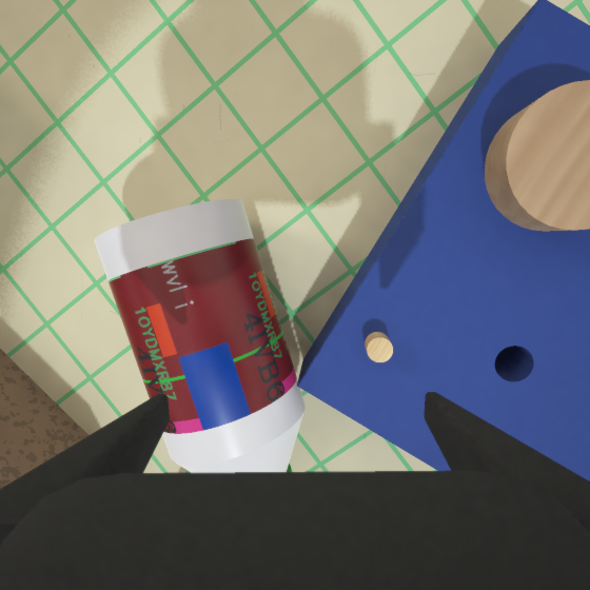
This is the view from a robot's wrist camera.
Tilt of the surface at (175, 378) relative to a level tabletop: 11 deg
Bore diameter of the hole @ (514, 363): 1.3 cm
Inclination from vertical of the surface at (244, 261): 25 deg
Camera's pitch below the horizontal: 81 deg
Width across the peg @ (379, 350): 0.9 cm
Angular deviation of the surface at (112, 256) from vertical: 58 deg
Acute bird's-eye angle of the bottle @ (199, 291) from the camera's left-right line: 73 deg
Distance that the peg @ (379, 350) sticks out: 0.9 cm
